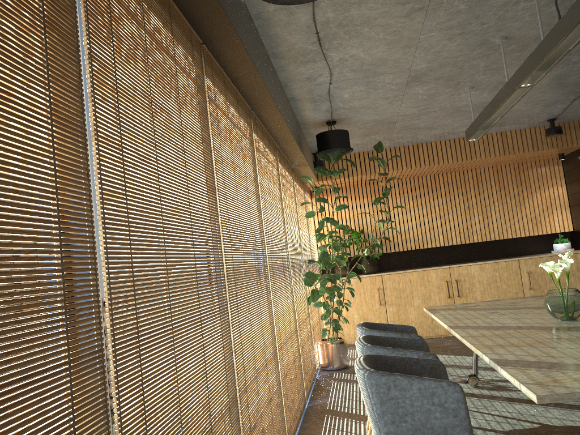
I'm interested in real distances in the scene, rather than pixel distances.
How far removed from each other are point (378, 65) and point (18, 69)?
13.8 ft

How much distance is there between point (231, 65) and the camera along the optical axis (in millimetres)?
3551

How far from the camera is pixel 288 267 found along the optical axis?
18.6 feet

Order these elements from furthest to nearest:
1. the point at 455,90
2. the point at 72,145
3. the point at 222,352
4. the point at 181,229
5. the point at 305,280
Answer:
the point at 305,280
the point at 455,90
the point at 222,352
the point at 181,229
the point at 72,145

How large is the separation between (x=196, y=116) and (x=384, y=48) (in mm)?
2458

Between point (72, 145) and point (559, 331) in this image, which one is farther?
point (559, 331)

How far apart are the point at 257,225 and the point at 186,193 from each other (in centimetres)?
177

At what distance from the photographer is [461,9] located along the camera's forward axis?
13.2ft

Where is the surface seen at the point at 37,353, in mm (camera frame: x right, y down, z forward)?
(-615, 331, 1225)

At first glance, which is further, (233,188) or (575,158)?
(575,158)

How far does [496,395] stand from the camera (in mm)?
5354

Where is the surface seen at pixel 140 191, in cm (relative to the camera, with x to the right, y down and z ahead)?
(-58, -10, 195)

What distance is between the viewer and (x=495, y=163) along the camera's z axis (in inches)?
371

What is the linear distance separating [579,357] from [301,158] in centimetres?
468

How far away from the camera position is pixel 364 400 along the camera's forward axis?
10.5 ft

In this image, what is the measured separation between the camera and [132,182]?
6.23 feet

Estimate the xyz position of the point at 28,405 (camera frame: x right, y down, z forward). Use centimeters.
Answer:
(-61, 44, 117)

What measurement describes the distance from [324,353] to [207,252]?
16.9ft

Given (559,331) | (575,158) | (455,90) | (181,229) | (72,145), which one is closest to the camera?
(72,145)

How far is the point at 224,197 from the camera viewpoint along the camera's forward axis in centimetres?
324

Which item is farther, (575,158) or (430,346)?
(575,158)

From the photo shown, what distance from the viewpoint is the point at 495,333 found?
12.5 ft

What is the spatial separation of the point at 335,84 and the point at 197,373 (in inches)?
153
